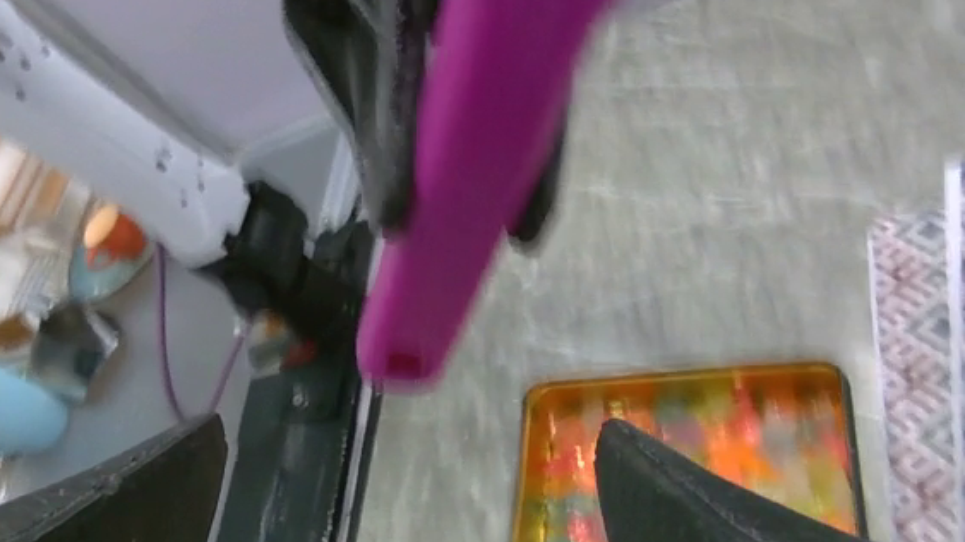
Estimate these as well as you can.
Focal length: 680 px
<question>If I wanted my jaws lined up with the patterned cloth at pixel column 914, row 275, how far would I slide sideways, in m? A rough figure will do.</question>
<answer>0.27 meters to the right</answer>
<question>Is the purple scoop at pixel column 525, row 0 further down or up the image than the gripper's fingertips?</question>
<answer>up</answer>
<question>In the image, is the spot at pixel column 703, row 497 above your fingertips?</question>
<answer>no</answer>
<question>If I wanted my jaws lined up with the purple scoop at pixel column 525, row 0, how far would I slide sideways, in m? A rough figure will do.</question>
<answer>0.02 meters to the right</answer>
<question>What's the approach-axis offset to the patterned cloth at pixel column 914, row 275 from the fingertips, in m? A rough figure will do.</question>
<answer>about 0.19 meters</answer>
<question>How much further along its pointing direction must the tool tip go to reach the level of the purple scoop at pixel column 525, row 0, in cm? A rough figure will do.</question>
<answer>about 2 centimeters</answer>
